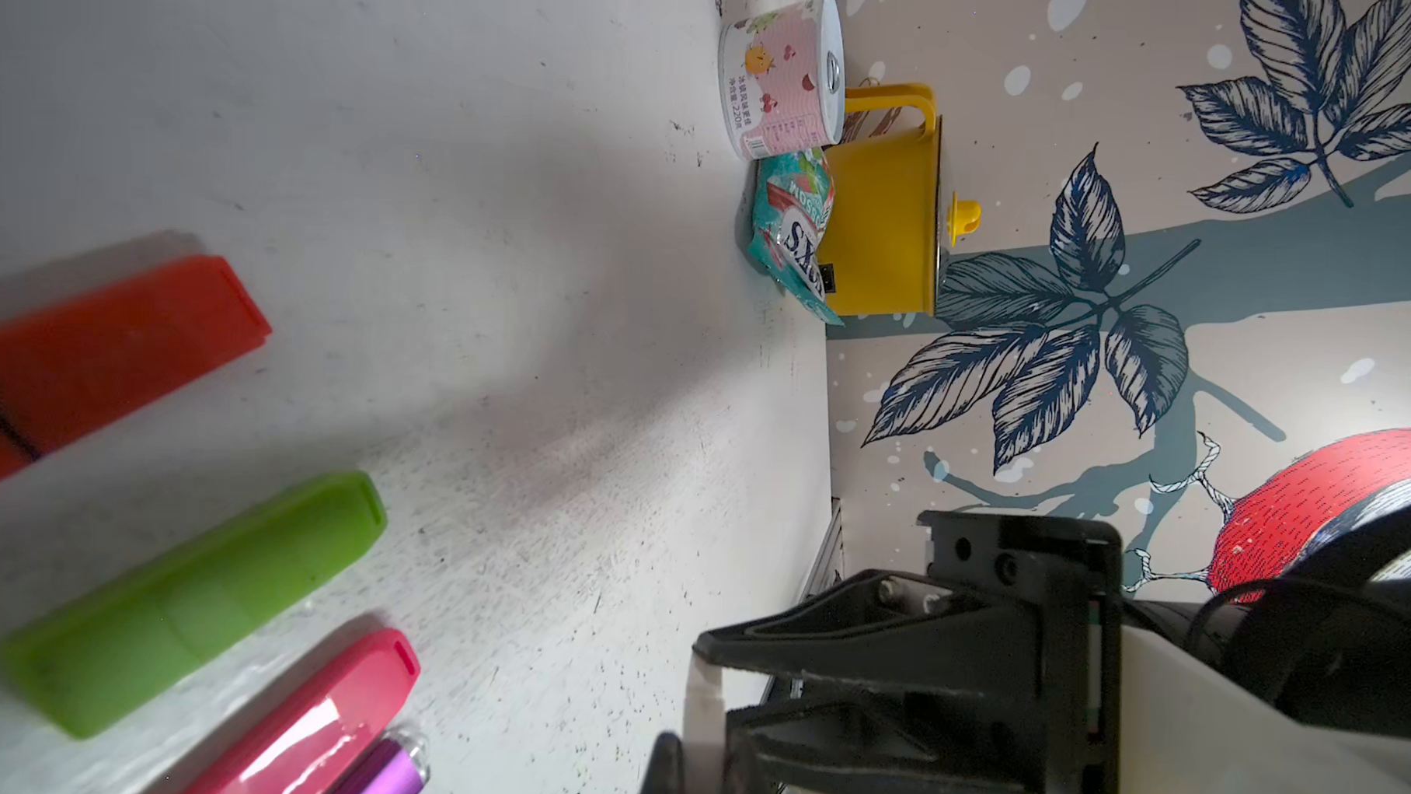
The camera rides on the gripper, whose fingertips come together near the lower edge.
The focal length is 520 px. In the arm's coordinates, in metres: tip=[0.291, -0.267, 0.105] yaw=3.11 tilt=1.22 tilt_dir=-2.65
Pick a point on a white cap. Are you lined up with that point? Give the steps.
White cap: at (702, 725)
Spot straight below the gripper: (392, 682)
Offset right in the picture: about -0.002 m
Offset up in the picture: about 0.006 m (as if seen from straight overhead; perspective puts the point's pixel below the landing spot)
Picture right, in the arm's axes = (cos(yaw), sin(yaw)) = (cos(3.11), sin(3.11)) = (-1.000, 0.032)
Picture up, in the arm's axes = (-sin(yaw), cos(yaw)) = (-0.032, -1.000)
Move = offset right * picture right + offset up * picture up = -0.002 * (-1.000, 0.032) + 0.006 * (-0.032, -1.000) = (0.002, -0.006) m
Target = tip + move = (0.291, -0.267) + (0.002, -0.006) = (0.293, -0.273) m
Distance to move = sqrt(0.002^2 + (-0.006)^2) = 0.006 m
Lined up (within 0.02 m)? 0.006 < 0.02, so yes
